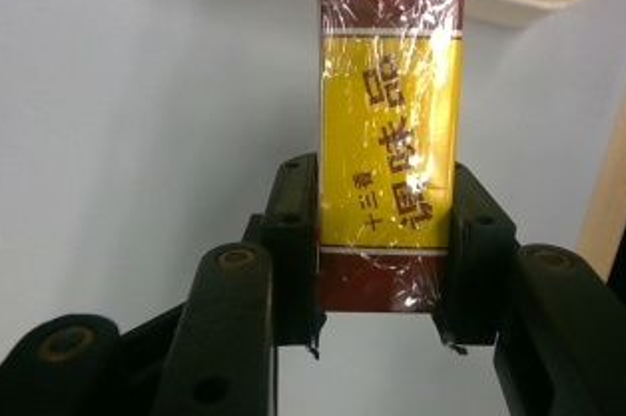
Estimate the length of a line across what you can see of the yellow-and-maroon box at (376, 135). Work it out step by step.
Real span ≈ 2.6 cm
Opposite edges: (322, 135), (454, 136)
Span in the image = √((454 - 322)² + (136 - 135)²) = 132 px
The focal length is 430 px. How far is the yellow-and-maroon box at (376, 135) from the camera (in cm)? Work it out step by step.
Distance from the camera = focal length × real span / span in the image = 430 × 2.6 / 132 = 8.5 cm
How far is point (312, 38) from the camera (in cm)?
25.1
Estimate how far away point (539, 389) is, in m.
0.065
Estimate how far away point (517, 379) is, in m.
0.068
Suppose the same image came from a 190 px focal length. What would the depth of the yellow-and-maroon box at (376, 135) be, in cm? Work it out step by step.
Distance from the camera = focal length × real span / span in the image = 190 × 2.6 / 132 = 3.7 cm
